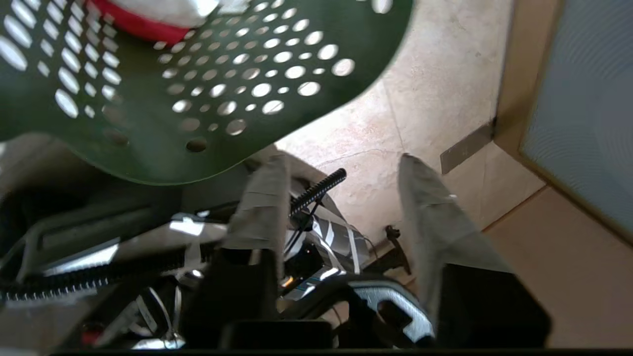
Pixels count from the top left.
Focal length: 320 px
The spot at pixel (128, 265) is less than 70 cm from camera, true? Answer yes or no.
yes
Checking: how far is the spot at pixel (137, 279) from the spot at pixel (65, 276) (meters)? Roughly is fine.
0.08 m
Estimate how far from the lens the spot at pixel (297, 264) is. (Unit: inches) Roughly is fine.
23 in
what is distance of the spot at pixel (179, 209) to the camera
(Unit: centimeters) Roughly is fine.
46 cm
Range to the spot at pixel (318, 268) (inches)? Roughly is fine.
23 in
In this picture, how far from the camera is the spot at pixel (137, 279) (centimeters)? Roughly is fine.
41 cm
